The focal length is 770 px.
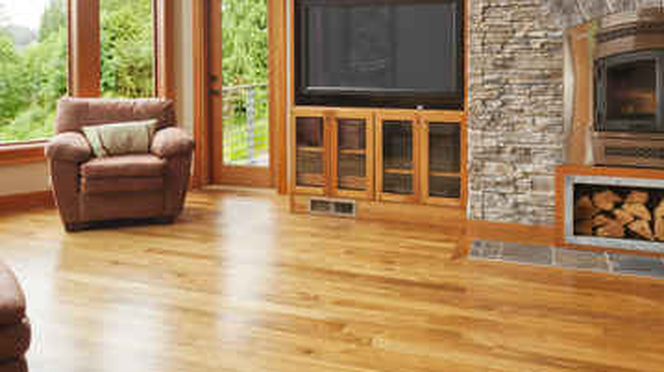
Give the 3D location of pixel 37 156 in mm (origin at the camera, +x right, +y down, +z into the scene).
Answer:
(-2385, -239, 6015)

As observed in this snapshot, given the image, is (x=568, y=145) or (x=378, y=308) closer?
(x=378, y=308)

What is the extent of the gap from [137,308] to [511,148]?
2.60 metres

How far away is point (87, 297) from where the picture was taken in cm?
371

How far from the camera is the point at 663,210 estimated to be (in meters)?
4.75

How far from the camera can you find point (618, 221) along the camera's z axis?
4854mm

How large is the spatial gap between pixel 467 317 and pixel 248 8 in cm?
410

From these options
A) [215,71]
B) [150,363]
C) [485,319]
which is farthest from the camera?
[215,71]

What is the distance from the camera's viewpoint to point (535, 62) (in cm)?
486

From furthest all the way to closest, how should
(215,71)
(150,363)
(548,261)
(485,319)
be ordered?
1. (215,71)
2. (548,261)
3. (485,319)
4. (150,363)

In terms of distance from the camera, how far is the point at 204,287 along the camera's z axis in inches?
155

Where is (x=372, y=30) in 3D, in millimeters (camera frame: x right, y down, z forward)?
(289, -1154, 5747)

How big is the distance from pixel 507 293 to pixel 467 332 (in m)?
0.67

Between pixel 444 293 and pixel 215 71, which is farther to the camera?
pixel 215 71

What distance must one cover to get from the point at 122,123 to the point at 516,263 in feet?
9.67

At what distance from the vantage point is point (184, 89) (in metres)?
6.93

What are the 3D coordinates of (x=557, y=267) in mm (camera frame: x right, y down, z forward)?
(1249, 453, 4499)

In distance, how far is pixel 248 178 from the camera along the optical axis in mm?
7032

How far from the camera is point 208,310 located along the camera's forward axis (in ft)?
11.7

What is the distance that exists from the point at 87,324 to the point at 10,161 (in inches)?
119

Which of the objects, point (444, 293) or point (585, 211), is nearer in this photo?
point (444, 293)

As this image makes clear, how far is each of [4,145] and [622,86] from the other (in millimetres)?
4476

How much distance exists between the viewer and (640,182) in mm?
4744
